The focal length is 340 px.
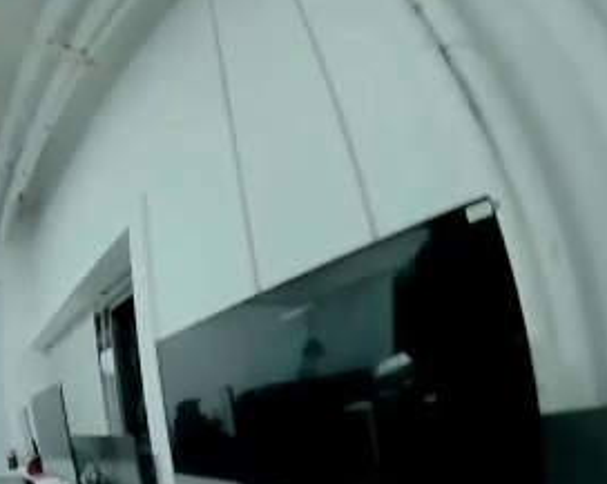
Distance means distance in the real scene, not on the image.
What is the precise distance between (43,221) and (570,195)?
310.9cm

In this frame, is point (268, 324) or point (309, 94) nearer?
point (268, 324)

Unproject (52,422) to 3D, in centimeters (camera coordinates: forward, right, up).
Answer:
(93.2, -94.4, -60.1)

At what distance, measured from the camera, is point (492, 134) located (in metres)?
0.471

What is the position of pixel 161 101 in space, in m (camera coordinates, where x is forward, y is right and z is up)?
(1.281, -0.521, 0.563)

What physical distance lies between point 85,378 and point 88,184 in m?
1.174

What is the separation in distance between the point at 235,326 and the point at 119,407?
4.922 feet

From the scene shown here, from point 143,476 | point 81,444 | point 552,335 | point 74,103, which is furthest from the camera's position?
point 74,103

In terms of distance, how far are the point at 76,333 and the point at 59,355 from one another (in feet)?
1.636

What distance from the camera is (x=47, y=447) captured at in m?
0.994

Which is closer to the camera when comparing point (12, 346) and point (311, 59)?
point (311, 59)

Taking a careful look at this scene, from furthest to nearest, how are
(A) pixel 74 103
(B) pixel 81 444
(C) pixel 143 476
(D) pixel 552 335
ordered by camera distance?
(A) pixel 74 103
(B) pixel 81 444
(C) pixel 143 476
(D) pixel 552 335

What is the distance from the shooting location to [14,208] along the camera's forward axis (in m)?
2.216

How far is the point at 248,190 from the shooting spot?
873mm

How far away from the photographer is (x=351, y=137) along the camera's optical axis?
2.351 feet

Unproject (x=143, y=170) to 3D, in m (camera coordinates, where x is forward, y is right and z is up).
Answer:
(1.264, -0.593, 0.297)

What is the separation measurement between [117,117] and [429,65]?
5.017ft

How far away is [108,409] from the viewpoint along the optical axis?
1526 millimetres

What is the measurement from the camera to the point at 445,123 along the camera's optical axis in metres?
0.504

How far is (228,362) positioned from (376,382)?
24.5 centimetres

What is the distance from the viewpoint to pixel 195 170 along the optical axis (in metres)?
1.038

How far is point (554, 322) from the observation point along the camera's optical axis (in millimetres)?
371

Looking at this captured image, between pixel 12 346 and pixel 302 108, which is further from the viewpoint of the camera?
pixel 12 346
